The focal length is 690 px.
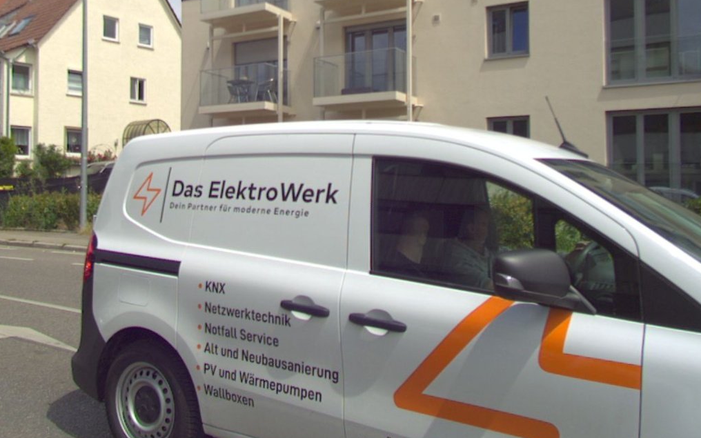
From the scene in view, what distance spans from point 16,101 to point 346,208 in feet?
101

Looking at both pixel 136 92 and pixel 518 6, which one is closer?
pixel 518 6

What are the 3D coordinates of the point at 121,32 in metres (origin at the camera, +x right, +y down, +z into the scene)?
(-11.78, -9.41, 33.77)

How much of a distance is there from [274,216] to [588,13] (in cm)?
1554

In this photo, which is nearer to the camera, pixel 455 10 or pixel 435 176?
pixel 435 176

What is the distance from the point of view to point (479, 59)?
17.9m

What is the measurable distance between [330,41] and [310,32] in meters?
0.74

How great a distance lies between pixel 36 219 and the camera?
18770mm

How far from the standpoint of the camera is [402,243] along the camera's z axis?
13.0ft

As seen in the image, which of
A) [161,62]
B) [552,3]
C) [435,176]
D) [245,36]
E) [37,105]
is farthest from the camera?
[161,62]

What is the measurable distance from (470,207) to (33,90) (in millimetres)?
31842

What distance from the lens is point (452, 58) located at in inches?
717

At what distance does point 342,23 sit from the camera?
19477mm

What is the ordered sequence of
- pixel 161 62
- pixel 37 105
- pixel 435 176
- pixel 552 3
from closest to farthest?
1. pixel 435 176
2. pixel 552 3
3. pixel 37 105
4. pixel 161 62

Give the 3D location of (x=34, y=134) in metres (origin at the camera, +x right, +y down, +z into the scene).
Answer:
(-14.74, -3.80, 30.17)

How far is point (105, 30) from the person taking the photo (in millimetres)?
37271

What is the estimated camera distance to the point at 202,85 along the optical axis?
71.0 ft

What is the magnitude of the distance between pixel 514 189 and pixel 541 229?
167 mm

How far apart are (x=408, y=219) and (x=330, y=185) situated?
2.83 ft

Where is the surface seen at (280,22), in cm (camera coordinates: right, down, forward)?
(-199, -547, 1937)

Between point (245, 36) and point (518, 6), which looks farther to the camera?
point (245, 36)

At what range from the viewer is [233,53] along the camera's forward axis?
21.2 metres

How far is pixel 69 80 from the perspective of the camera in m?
31.6
